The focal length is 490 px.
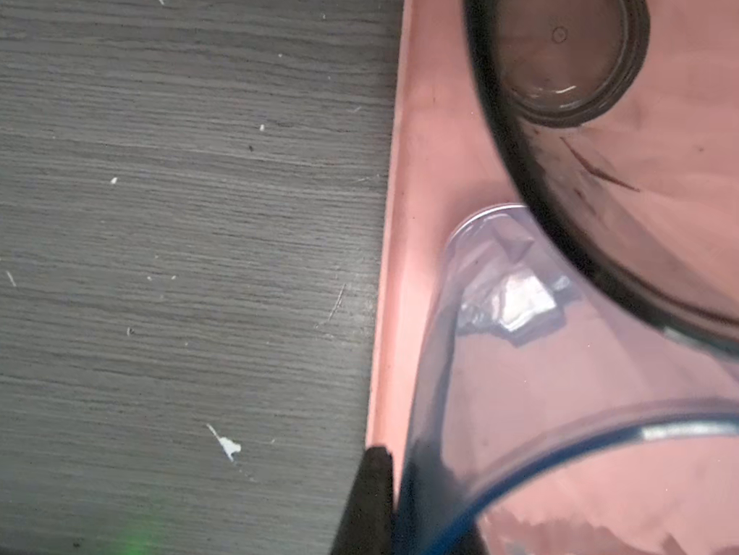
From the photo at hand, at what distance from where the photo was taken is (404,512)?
83 millimetres

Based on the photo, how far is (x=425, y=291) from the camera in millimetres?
211

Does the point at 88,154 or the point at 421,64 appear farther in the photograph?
the point at 88,154

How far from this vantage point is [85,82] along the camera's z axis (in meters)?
0.20

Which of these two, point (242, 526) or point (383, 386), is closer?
point (383, 386)

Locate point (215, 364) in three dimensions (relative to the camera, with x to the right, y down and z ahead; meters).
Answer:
(-0.070, 0.035, 0.239)

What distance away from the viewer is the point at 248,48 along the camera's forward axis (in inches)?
7.21

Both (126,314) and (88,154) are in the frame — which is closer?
(88,154)

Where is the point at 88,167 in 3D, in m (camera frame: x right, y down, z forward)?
(-0.118, -0.045, 0.210)

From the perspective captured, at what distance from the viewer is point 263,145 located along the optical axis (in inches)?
7.77

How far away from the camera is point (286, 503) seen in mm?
264

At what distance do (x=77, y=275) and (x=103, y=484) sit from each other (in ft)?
0.35

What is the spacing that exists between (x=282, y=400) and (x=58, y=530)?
0.15 m

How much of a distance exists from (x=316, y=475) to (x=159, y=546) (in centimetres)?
9.6

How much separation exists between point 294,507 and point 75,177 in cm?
17.8

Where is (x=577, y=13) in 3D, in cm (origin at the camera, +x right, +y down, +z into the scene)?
(7.7, -9.1, 16.2)

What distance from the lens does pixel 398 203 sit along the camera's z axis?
0.645 feet

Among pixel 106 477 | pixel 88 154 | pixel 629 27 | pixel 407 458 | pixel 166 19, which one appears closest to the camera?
pixel 407 458

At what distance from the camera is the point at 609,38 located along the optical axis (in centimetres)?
16.4

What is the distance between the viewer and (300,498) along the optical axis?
0.858 ft

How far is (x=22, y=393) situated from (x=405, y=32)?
24.2cm

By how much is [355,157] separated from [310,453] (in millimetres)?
137

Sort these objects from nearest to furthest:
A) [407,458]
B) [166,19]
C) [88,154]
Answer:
[407,458] → [166,19] → [88,154]
